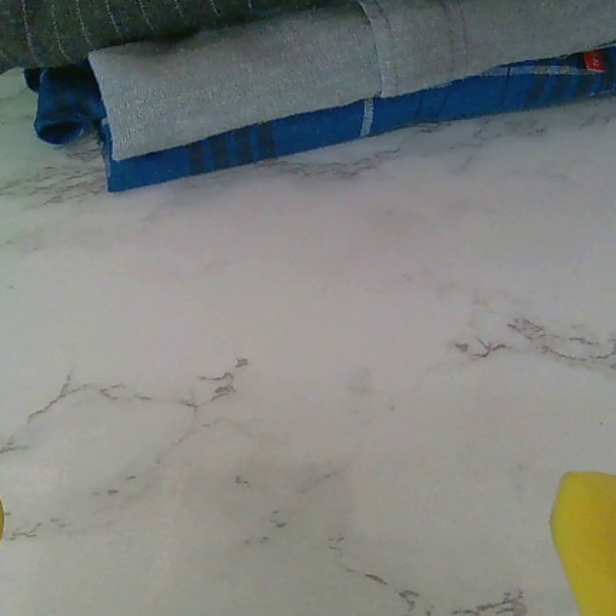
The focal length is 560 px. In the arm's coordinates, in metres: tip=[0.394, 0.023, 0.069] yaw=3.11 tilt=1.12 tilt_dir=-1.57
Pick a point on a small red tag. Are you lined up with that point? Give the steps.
Small red tag: at (595, 60)
Spot straight below the gripper: (294, 575)
Offset right in the image ≈ 0.119 m
Offset up in the image ≈ 0.166 m
Image right, in the arm's axes = (cos(yaw), sin(yaw)) = (cos(3.11), sin(3.11)) = (-1.000, 0.032)
Image up, in the arm's axes = (-sin(yaw), cos(yaw)) = (-0.032, -1.000)
Move = offset right × image right + offset up × image up = 0.119 × (-1.000, 0.032) + 0.166 × (-0.032, -1.000) = (-0.124, -0.162) m
Goal = tip + move = (0.394, 0.023) + (-0.124, -0.162) = (0.270, -0.139) m
Distance to move = √((-0.124)² + (-0.162)²) = 0.204 m
Lined up (within 0.02 m)? 0.204 ≥ 0.02, so no
